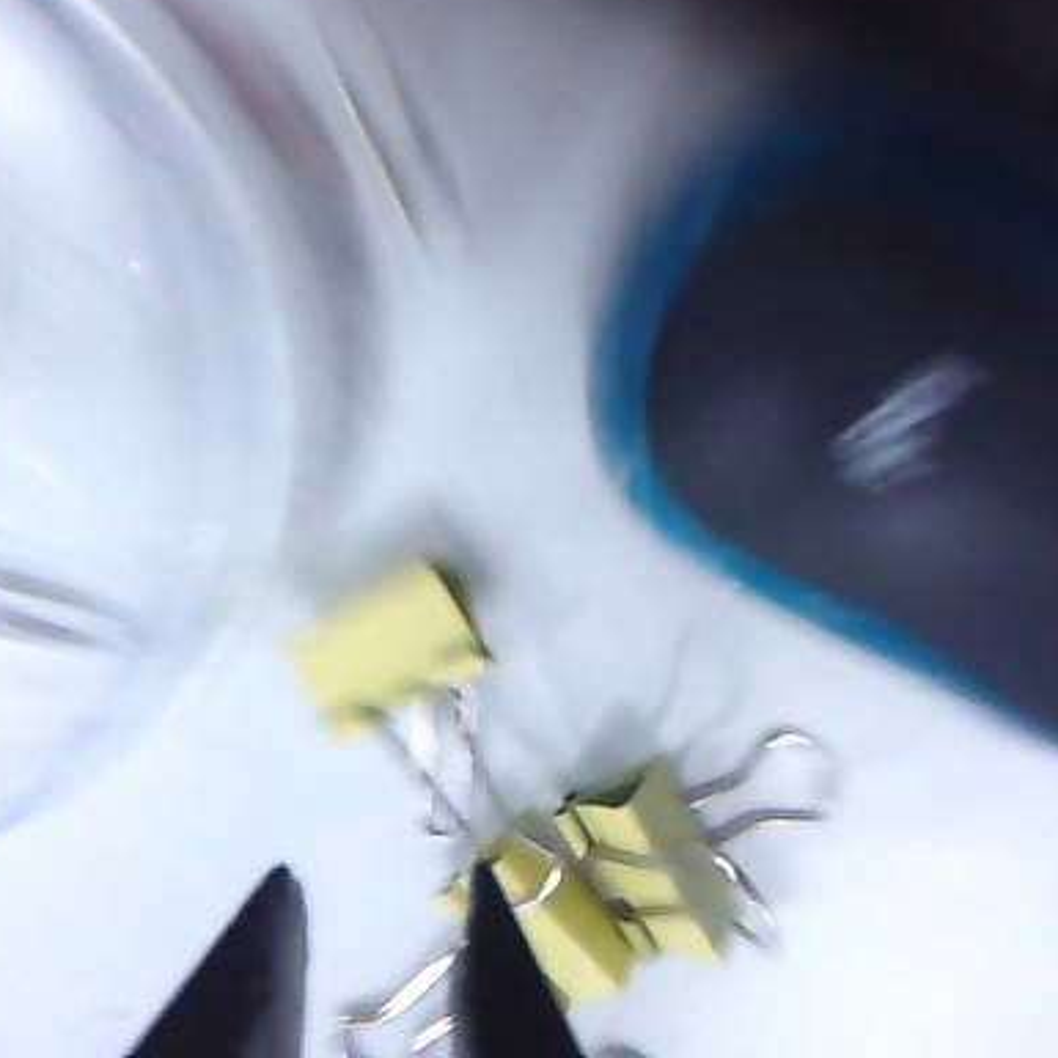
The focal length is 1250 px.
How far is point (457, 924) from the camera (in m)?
0.19
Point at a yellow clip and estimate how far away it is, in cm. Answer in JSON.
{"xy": [402, 644], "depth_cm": 17.4}
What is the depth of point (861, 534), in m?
0.13
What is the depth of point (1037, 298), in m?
0.12
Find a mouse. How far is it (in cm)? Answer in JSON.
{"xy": [971, 424], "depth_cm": 12.4}
